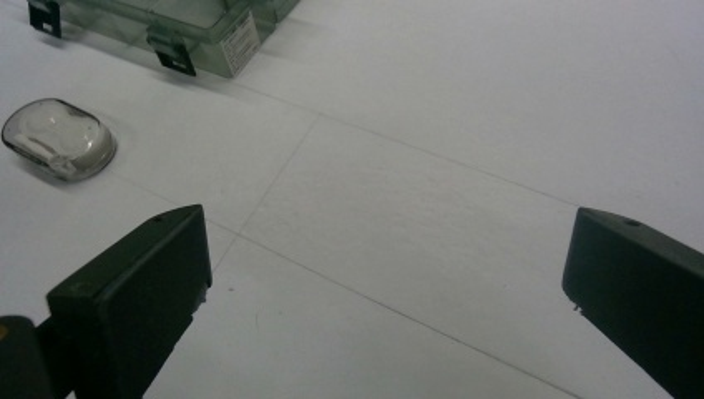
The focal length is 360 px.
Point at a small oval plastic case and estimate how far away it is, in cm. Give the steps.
Position in the image: (55, 133)
Edges: (42, 167), (78, 109)
Size in pixels = √((78 - 42)² + (167 - 109)²) = 68 px
Actual size ≈ 4.1 cm
Depth = focal length × actual size / size in pixels = 360 × 4.1 / 68 = 21.7 cm
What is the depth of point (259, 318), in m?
0.173
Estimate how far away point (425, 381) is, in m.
0.158
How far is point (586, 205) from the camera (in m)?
0.195
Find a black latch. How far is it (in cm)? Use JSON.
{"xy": [166, 44], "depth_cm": 23.0}
